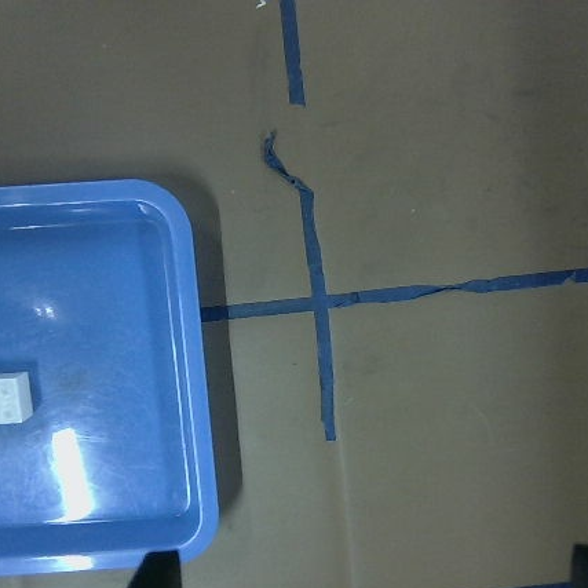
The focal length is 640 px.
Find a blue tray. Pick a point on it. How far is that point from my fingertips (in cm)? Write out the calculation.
Where the fingertips would meet: at (372, 561), depth: about 16.0 cm
Blue tray: at (64, 282), depth: about 44.5 cm
Forward = object depth - fingertip depth = 44.5 - 16.0 = 28.5 cm
Right of the fingertips: about -19.3 cm
Down from the fingertips: about -9.1 cm
Total distance = sqrt(forward^2 + right^2 + down^2) = sqrt(28.5^2 + (-19.3)^2 + (-9.1)^2) = 35.6 cm
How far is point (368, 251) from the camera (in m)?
0.447
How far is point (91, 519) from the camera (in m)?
0.474
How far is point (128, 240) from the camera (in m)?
0.441
